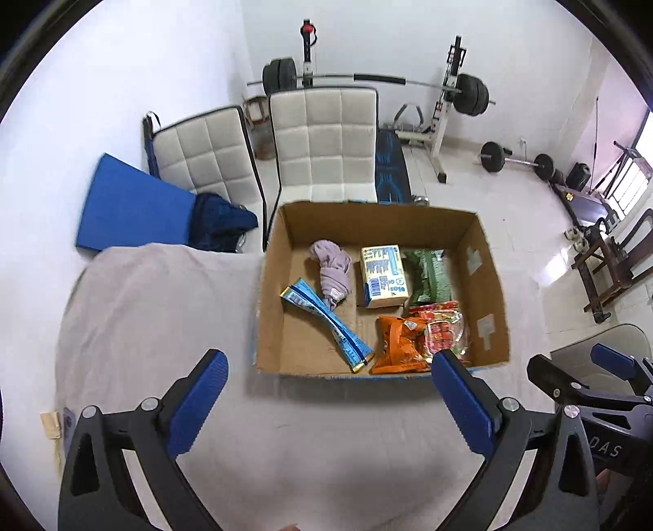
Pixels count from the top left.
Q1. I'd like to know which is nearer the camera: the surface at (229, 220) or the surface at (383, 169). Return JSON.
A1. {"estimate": "surface at (229, 220)"}

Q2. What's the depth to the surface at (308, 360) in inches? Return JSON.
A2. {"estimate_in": 13.9}

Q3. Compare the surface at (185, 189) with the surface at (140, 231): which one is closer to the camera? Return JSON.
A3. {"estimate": "surface at (140, 231)"}

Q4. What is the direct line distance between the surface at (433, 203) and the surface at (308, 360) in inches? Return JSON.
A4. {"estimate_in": 55.1}

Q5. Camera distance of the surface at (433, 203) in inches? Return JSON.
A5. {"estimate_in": 56.3}

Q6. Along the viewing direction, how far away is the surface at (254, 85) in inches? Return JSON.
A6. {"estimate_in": 49.8}

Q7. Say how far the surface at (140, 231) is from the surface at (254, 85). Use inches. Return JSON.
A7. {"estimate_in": 52.6}

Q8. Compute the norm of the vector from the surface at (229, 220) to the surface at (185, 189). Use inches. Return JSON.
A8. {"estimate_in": 9.3}

